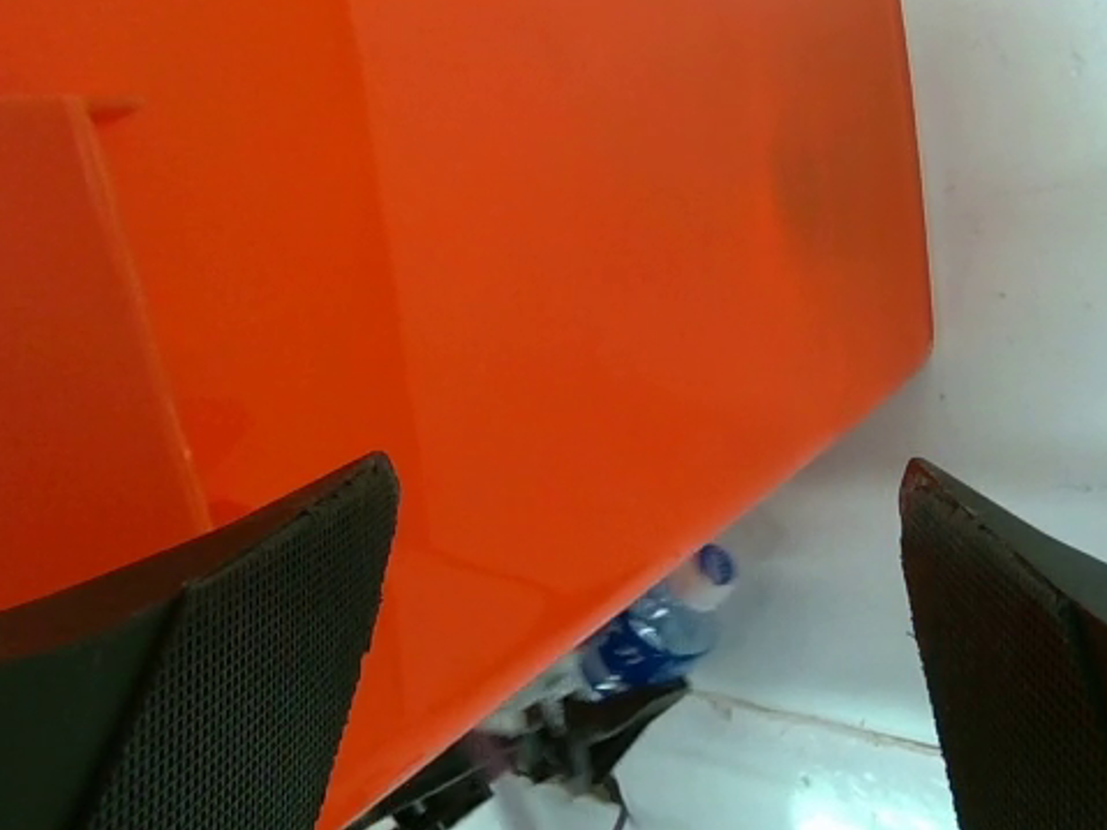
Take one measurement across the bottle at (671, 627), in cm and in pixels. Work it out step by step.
Physical size ≈ 11.0 cm
Edges: (590, 694), (733, 577)
Apparent size = √((733 − 590)² + (694 − 577)²) = 185 px
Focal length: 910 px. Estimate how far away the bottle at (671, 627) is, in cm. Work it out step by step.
Depth = focal length × physical size / apparent size = 910 × 11.0 / 185 = 54.1 cm
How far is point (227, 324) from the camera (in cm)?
16.5
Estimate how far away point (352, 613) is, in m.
0.129
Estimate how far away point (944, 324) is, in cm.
42.5
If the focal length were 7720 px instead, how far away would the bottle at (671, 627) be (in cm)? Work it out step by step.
Depth = focal length × physical size / apparent size = 7720 × 11.0 / 185 = 459.0 cm
